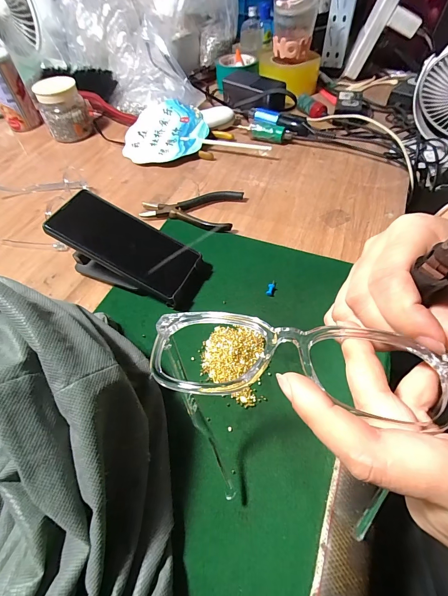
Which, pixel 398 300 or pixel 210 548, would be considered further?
pixel 210 548

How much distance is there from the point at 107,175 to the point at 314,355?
1.449ft

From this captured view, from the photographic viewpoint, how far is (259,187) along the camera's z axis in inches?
18.48

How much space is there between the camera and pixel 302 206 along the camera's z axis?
0.44 m

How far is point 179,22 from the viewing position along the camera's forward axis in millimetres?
664

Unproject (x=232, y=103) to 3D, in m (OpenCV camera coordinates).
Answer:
(0.017, -0.380, 0.602)

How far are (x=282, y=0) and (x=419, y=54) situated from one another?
0.34m

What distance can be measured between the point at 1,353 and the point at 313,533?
25.5cm

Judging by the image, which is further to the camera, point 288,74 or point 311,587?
point 288,74

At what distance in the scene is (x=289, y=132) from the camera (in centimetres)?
53.2

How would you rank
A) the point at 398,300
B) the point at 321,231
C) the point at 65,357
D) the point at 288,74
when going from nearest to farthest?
the point at 398,300 → the point at 65,357 → the point at 321,231 → the point at 288,74

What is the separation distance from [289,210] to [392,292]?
0.32 m

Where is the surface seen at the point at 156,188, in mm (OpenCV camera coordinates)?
(-108, -174, 482)

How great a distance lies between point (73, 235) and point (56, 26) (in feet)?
2.12

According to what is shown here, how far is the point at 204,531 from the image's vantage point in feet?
0.71

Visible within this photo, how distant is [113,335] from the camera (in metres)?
0.27

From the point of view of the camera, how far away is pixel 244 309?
0.34 meters

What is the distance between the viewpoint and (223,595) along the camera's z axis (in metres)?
0.20

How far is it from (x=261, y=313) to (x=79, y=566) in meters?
0.25

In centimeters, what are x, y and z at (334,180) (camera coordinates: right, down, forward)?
(17.1, -18.1, 47.5)

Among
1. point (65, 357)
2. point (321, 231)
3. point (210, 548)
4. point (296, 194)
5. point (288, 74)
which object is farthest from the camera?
point (288, 74)

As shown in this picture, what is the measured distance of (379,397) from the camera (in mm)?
125

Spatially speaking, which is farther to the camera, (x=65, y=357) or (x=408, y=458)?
(x=65, y=357)
